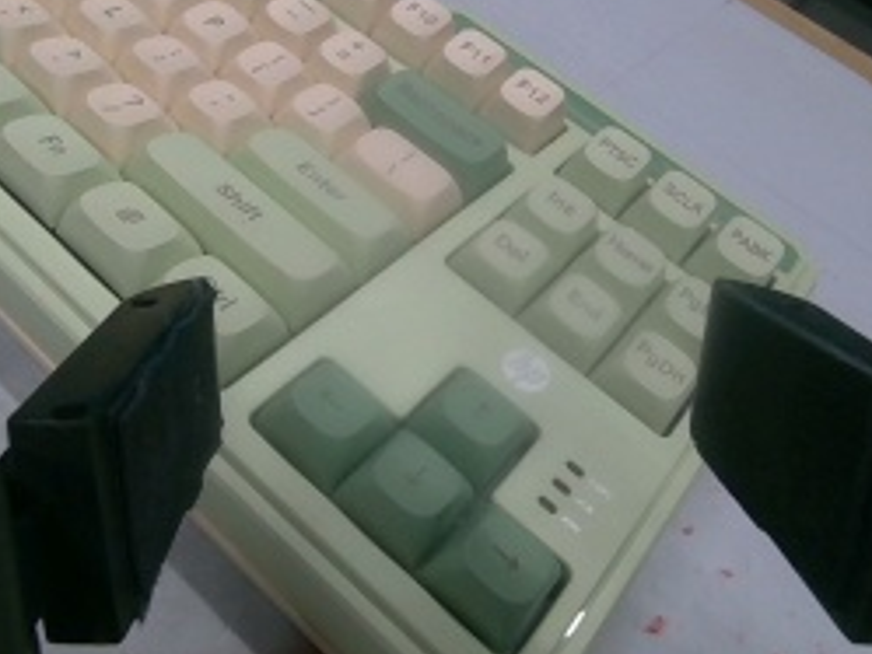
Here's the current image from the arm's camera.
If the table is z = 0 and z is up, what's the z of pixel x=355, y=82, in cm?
3.3 centimeters
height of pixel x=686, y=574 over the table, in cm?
0.0 centimeters
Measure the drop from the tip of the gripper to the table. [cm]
5.3 centimeters
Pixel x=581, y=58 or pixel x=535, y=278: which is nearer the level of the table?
pixel x=581, y=58
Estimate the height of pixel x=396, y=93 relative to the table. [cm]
3.4 centimeters
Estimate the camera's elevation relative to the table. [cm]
13.7 centimeters
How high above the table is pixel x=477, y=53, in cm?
3.9 centimeters
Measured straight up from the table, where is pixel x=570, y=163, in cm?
3.2 centimeters
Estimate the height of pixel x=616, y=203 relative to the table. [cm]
3.2 centimeters
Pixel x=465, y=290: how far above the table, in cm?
2.5 centimeters
